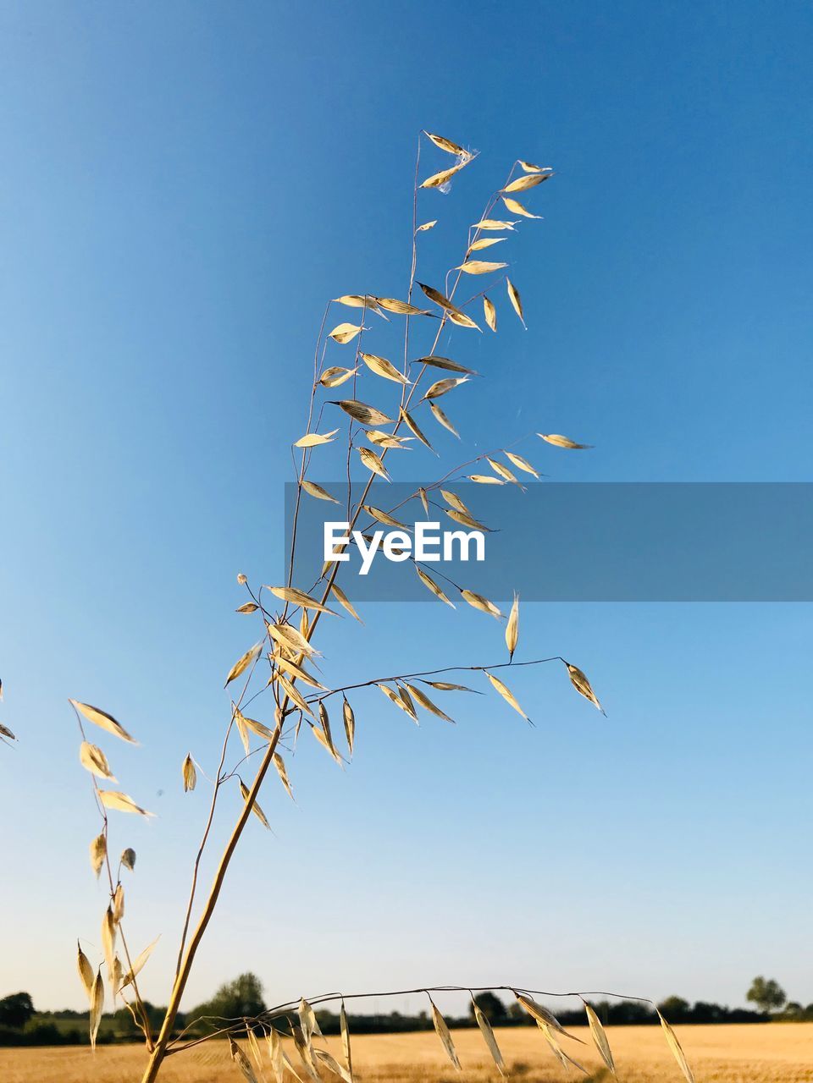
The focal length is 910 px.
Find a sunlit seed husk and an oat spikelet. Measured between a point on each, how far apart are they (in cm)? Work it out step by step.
Sunlit seed husk: pixel (108, 939), depth ≈ 27.0 cm
Oat spikelet: pixel (600, 1037), depth ≈ 27.4 cm
Difference in the image plane ≈ 15.0 cm
Depth difference = 27.4 - 27.0 = 0.4 cm
Distance = sqrt(difference in the image plane^2 + depth difference^2) = sqrt(15.0^2 + 0.4^2) = 15.0 cm
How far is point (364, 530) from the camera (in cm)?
30.5
